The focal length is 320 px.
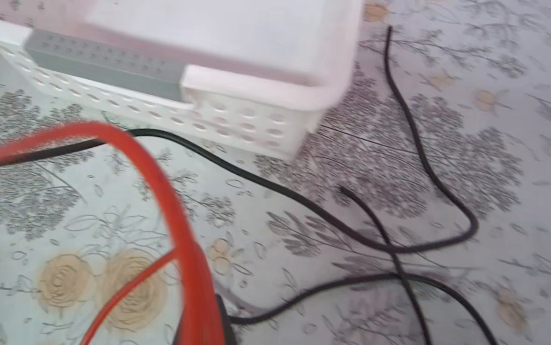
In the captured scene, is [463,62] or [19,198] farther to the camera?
[463,62]

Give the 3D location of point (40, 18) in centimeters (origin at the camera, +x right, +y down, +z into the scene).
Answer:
(-16.3, -10.0, 18.1)

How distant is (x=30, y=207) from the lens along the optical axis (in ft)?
0.570

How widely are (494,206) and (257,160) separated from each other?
0.132 m

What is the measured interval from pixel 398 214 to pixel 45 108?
9.53 inches

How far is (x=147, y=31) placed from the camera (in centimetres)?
22.6

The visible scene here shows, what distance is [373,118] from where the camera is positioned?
0.221 m

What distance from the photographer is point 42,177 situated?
0.593 feet

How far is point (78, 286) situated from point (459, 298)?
196mm

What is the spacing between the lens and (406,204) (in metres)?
0.204

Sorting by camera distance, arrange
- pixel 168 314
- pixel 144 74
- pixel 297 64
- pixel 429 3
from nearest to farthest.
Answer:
pixel 144 74
pixel 168 314
pixel 297 64
pixel 429 3

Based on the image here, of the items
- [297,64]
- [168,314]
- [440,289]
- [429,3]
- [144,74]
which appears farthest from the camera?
[429,3]

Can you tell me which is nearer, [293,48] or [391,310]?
[391,310]

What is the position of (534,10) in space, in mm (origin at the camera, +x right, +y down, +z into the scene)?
(184, -113, 267)

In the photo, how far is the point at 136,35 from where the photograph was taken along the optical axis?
0.224m

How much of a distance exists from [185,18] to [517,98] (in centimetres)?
23.2

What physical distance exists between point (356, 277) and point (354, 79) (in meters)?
0.122

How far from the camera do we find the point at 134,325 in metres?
0.163

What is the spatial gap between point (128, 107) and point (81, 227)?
2.94 inches

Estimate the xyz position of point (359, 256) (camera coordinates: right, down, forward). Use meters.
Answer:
(0.042, 0.041, 0.191)

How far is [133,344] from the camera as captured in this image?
0.160m

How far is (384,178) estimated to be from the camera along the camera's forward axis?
0.208 metres

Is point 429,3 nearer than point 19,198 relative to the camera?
No
